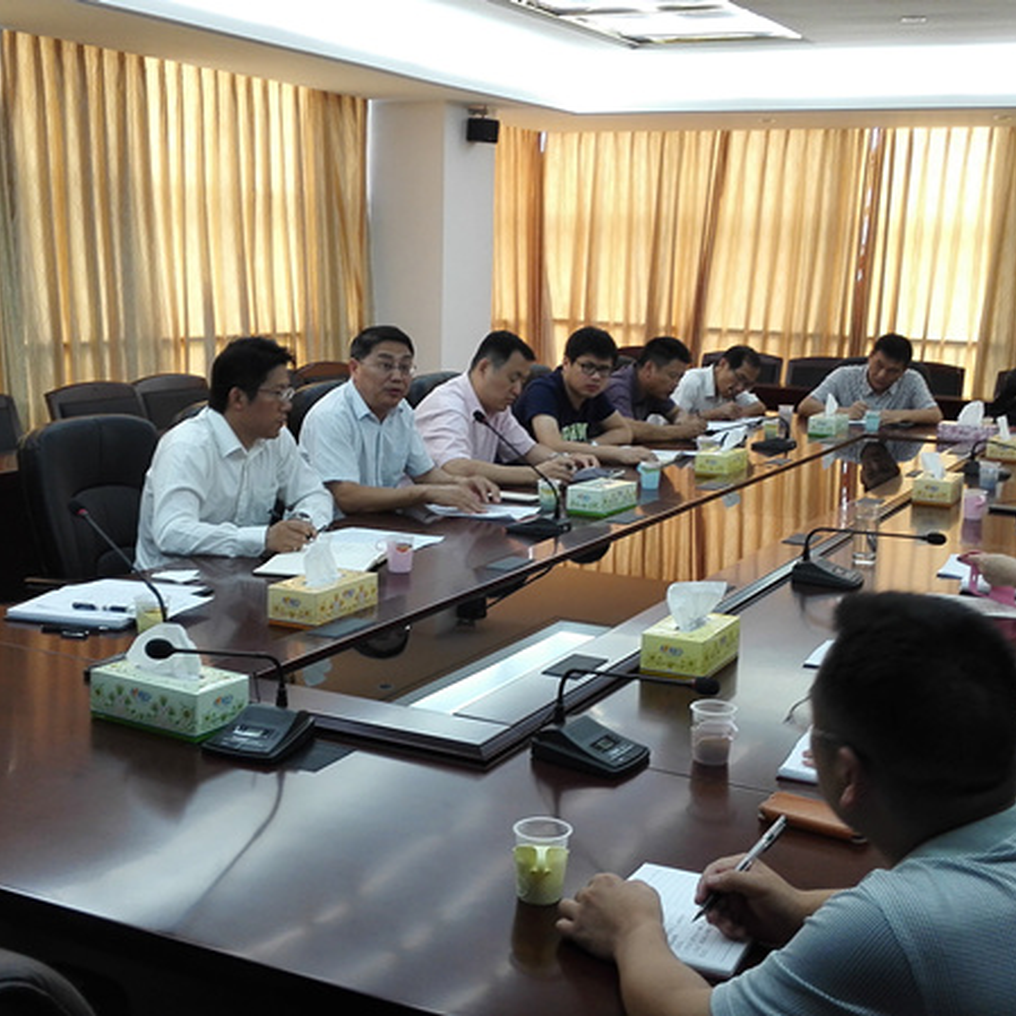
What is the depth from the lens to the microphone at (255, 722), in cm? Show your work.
Edges: (144, 644), (310, 740)
Real size parallel to the image plane ≈ 27.2 cm
Apparent size = √((310 - 144)² + (740 - 644)²) = 192 px
Focal length ≈ 1340 px
Distance from the camera = focal length · real size / apparent size = 1340 · 27.2 / 192 = 189.8 cm
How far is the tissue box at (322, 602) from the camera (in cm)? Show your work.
Edges: (266, 606), (378, 594)
Real size parallel to the image plane ≈ 23.0 cm
Apparent size = √((378 - 266)² + (606 - 594)²) = 113 px
Distance from the camera = focal length · real size / apparent size = 1340 · 23.0 / 113 = 272.7 cm
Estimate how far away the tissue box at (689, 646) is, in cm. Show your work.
Edges: (639, 648), (739, 643)
Real size parallel to the image plane ≈ 18.1 cm
Apparent size = √((739 - 639)² + (648 - 643)²) = 100 px
Distance from the camera = focal length · real size / apparent size = 1340 · 18.1 / 100 = 242.5 cm
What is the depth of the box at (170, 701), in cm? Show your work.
Edges: (88, 691), (250, 704)
Real size parallel to the image plane ≈ 26.7 cm
Apparent size = √((250 - 88)² + (704 - 691)²) = 163 px
Distance from the camera = focal length · real size / apparent size = 1340 · 26.7 / 163 = 219.5 cm
